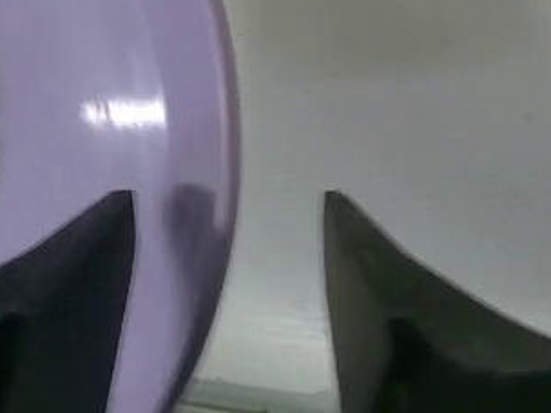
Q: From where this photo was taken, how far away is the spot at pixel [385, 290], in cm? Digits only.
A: 9.4
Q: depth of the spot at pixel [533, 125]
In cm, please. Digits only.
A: 29.8
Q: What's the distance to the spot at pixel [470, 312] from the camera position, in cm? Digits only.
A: 8.8
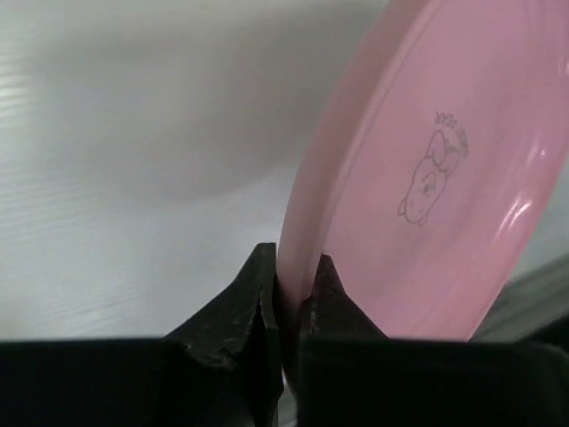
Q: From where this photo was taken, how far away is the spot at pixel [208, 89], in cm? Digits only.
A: 29.5
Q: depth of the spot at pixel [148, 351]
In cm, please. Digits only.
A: 3.6
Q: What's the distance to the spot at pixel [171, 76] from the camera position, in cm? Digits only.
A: 28.5
